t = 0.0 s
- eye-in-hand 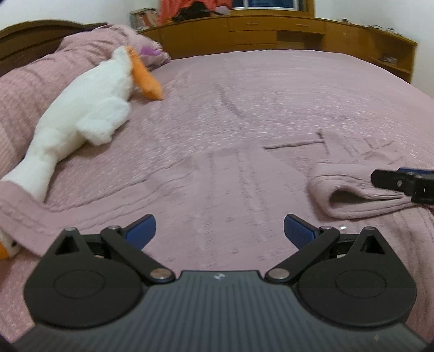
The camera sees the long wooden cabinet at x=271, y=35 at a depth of 74.2 in.
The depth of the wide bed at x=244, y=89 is 24.3 in.
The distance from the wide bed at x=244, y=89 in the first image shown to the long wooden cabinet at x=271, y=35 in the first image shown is 72.8 in.
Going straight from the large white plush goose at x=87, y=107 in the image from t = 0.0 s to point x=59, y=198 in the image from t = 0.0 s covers 9.7 in.
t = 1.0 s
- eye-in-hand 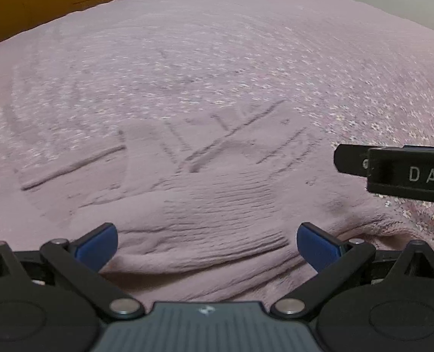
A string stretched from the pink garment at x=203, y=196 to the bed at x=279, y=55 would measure 12.8 in.
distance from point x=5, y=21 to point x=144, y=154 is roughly 86.8 in
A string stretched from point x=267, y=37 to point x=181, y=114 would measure 11.9 in.
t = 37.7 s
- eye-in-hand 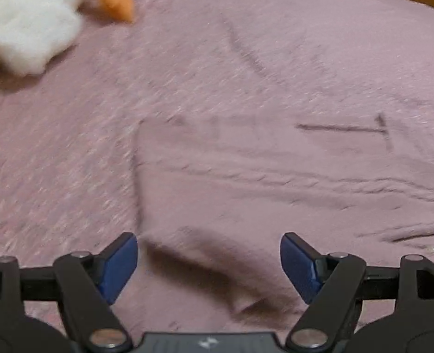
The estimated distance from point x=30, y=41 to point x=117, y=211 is 12.8 in.
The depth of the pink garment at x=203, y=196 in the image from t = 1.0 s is 8.2 in.
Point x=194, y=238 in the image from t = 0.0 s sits 9.2 in from the camera.
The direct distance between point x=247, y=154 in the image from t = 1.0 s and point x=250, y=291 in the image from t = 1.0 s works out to 4.7 in.
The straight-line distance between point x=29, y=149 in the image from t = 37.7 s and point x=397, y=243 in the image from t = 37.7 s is 14.7 in.
